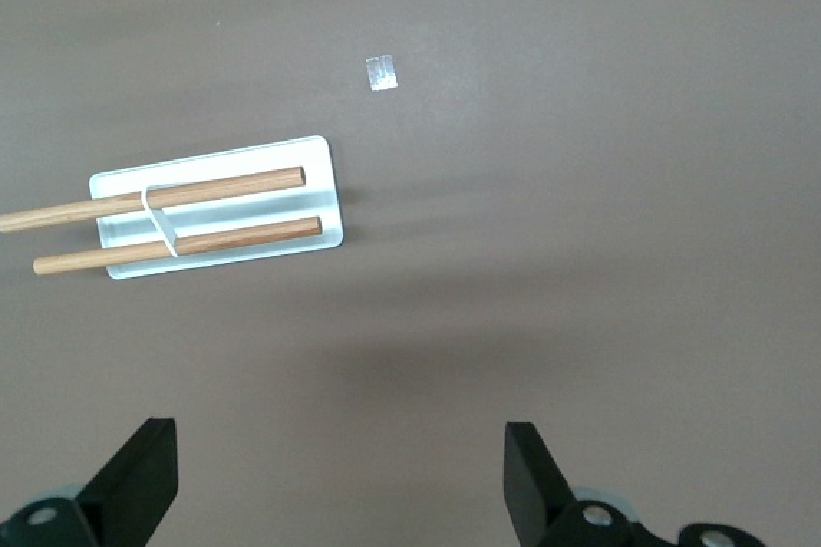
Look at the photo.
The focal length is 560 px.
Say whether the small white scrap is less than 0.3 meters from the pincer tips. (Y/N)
N
